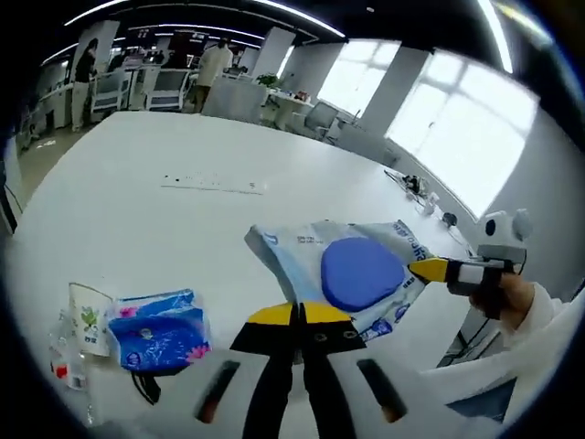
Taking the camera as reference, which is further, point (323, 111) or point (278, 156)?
point (323, 111)

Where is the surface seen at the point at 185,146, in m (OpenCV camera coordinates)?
(-0.365, -0.226, 0.513)

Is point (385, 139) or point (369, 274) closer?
point (369, 274)

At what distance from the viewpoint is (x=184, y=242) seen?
11.54 inches

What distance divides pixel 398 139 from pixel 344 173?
2069 mm

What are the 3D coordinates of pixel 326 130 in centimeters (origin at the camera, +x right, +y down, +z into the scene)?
(43.0, -132.7, 272.2)

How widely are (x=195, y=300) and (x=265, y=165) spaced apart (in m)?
0.477

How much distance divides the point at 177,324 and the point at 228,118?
1532mm

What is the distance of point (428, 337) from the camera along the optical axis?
1.050 feet

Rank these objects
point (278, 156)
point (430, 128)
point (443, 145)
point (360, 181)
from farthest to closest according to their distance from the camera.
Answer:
point (430, 128), point (443, 145), point (360, 181), point (278, 156)

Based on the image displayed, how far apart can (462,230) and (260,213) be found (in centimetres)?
214.3

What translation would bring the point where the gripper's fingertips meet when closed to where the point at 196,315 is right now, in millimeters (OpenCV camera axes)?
(-120, 67, 60)

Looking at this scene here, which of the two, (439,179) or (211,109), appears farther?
(439,179)

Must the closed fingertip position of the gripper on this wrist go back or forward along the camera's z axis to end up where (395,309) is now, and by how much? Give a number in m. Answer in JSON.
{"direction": "forward", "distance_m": 0.042}

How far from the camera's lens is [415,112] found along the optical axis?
2001 millimetres

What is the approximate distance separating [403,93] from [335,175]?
2451mm

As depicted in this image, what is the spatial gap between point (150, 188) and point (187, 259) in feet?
0.694

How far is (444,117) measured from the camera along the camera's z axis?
163.6 centimetres

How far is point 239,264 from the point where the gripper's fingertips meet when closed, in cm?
21.4

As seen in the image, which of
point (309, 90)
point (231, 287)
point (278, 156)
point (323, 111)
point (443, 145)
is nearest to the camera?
point (231, 287)

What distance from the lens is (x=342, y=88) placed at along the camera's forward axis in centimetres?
327.6

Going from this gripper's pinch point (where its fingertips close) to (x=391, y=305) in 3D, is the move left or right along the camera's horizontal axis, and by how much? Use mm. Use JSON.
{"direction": "right", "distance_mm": 98}

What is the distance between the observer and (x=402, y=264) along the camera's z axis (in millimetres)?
201

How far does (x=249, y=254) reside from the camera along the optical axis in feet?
1.102

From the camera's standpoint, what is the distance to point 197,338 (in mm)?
172

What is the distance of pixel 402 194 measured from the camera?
1.061 meters

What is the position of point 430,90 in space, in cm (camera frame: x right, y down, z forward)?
(179.6, -172.4, 171.6)
